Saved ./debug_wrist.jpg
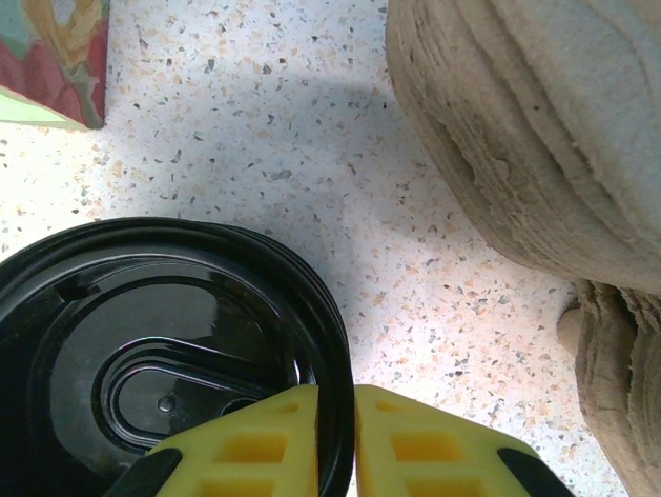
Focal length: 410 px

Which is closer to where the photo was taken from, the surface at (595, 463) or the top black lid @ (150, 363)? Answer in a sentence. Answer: Of the surface at (595, 463) and the top black lid @ (150, 363), the lower depth value goes to the top black lid @ (150, 363).
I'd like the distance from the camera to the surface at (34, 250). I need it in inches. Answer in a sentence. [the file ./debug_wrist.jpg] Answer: The distance between the lens and the surface at (34, 250) is 3.3 in.
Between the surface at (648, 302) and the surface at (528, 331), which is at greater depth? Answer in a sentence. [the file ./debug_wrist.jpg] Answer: Seen from the camera, of the surface at (648, 302) and the surface at (528, 331) the further one is the surface at (528, 331).
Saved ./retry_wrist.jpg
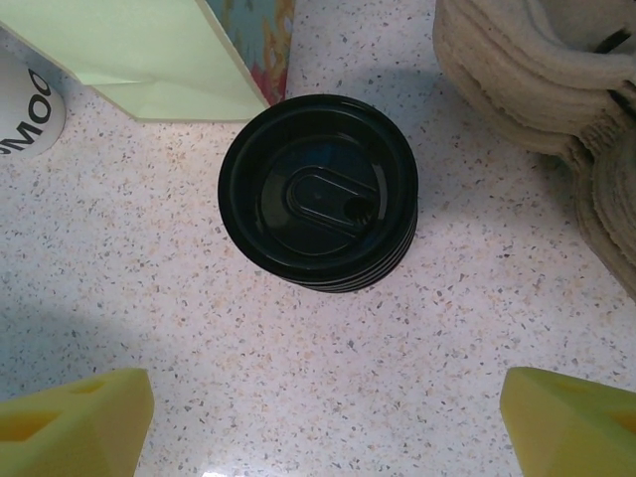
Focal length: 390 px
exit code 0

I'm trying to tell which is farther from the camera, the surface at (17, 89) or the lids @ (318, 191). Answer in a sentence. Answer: Of the surface at (17, 89) and the lids @ (318, 191), the more remote from the camera is the surface at (17, 89).
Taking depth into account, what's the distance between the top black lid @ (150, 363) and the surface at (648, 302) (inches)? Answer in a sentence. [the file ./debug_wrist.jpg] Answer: The top black lid @ (150, 363) and the surface at (648, 302) are 4.7 in apart.
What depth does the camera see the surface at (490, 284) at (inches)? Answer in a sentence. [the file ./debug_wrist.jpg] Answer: Along the camera's viewing axis, the surface at (490, 284) is 6.3 in out.
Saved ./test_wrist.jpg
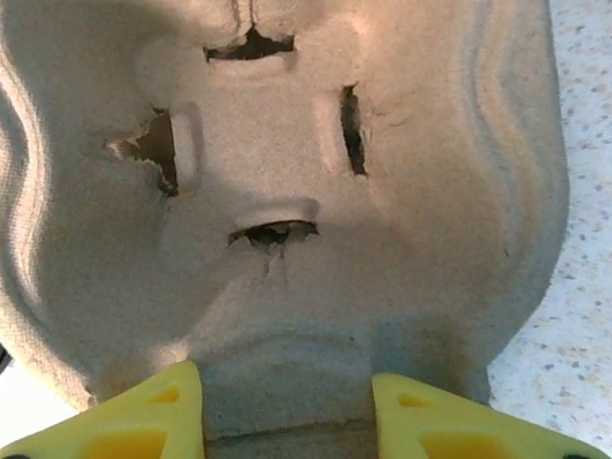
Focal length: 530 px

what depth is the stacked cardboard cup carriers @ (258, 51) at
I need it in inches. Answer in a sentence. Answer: The depth of the stacked cardboard cup carriers @ (258, 51) is 4.7 in.
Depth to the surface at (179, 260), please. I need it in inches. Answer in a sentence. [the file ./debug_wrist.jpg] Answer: From the lens, the surface at (179, 260) is about 3.5 in away.
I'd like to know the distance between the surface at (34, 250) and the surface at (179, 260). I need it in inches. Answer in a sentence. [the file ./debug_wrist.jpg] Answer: As the crow flies, the surface at (34, 250) to the surface at (179, 260) is 1.1 in.
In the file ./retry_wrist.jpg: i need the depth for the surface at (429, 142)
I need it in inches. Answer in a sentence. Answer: The z-distance from the camera to the surface at (429, 142) is 9.4 in.
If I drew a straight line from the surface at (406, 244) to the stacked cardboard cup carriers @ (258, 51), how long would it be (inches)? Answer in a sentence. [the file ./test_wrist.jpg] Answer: The surface at (406, 244) and the stacked cardboard cup carriers @ (258, 51) sit about 2.2 in from each other.
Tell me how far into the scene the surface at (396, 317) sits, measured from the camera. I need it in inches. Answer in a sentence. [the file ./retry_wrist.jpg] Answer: In camera coordinates, the surface at (396, 317) has a depth of 8.9 in.
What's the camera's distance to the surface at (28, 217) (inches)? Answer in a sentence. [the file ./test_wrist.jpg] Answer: In camera coordinates, the surface at (28, 217) has a depth of 3.5 in.
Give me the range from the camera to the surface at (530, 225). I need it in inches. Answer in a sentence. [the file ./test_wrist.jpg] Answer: From where the picture was taken, the surface at (530, 225) is about 3.6 in away.
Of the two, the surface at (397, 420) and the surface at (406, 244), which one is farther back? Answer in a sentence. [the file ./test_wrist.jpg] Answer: Of the surface at (397, 420) and the surface at (406, 244), the one farther from the camera is the surface at (406, 244).
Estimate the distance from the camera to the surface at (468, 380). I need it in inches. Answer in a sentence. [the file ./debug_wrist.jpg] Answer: The surface at (468, 380) is at a depth of 6.4 in.
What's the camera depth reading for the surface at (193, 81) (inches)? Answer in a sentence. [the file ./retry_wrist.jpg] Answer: Measured from the camera, the surface at (193, 81) is 8.4 in away.
